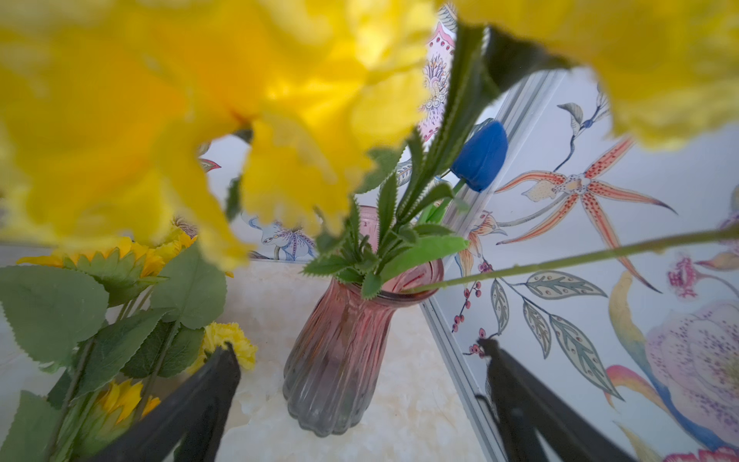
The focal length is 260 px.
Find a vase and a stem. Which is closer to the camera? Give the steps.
Vase: at (335, 360), depth ≈ 24.1 cm
Stem: at (88, 345), depth ≈ 21.5 cm
Compare the depths: 21.5 < 24.1
Closer: stem
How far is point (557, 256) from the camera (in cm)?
33.9
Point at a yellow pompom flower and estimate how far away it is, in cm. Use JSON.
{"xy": [219, 332], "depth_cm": 27.6}
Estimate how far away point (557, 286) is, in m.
0.336
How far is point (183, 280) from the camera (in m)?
0.274
